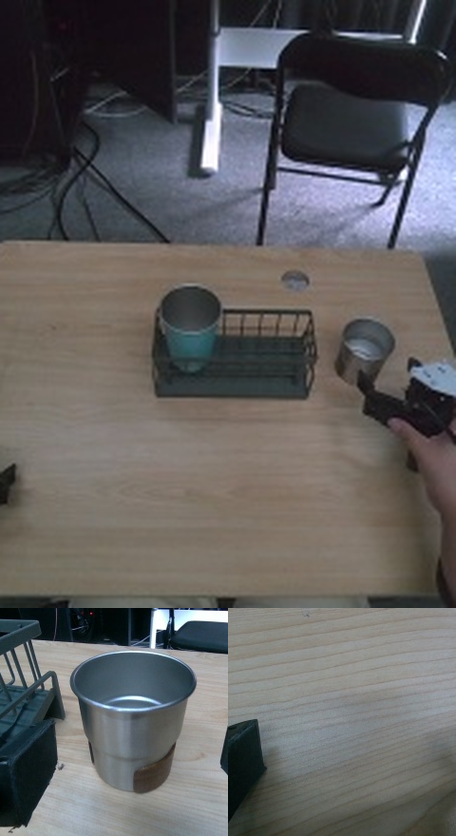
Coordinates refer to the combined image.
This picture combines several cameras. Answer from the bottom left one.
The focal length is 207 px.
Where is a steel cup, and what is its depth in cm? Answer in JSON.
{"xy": [133, 719], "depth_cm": 10.6}
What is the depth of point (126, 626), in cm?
154.5
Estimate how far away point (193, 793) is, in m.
0.157
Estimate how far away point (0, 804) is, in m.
0.064
